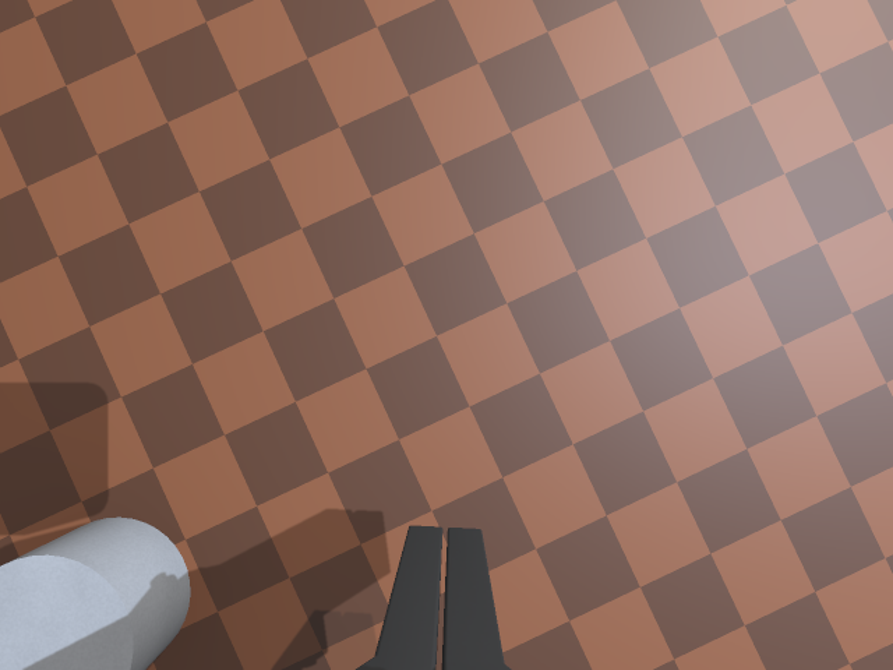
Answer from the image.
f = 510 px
Measured from the fingertips in the gripper frame, the cylinder at (x=94, y=599) lies 0.085 m left, 0.012 m down and 0.002 m forward.
Measured in the wrist cam image, the point at (x=833, y=80)'s vertical distance from the end effector's aim line is 0.121 m up.
The point at (x=321, y=567) sits 0.052 m from the gripper's fingertips.
To face the point at (x=482, y=81) head-on, the hand should translate 0.010 m right and 0.120 m up.
